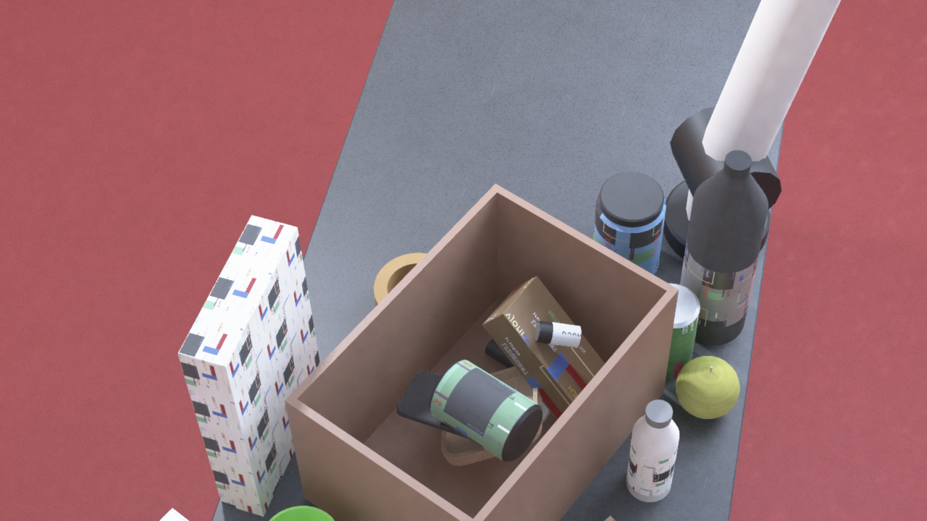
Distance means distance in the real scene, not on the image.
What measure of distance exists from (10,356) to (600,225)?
155.2 cm

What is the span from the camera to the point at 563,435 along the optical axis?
174.3 centimetres

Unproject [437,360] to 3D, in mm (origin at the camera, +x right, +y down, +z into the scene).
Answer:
(-33, 126, 2028)

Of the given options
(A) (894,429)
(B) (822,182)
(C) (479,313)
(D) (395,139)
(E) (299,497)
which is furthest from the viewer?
(B) (822,182)

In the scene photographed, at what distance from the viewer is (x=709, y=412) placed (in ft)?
6.363

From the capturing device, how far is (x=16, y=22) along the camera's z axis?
3693mm

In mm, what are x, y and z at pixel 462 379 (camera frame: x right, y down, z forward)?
(-1, 132, 1794)

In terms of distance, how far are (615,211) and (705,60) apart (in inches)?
17.49

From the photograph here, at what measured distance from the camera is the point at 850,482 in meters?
2.938

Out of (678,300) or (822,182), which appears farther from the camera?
(822,182)

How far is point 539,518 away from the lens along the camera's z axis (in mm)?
1827

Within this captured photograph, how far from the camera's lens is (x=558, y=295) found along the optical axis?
6.525ft

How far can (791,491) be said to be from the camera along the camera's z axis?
292.9cm

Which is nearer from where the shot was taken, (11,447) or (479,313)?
(479,313)

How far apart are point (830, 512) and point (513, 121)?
107.7 centimetres

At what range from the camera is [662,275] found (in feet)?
6.928

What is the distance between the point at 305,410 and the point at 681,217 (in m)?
0.635
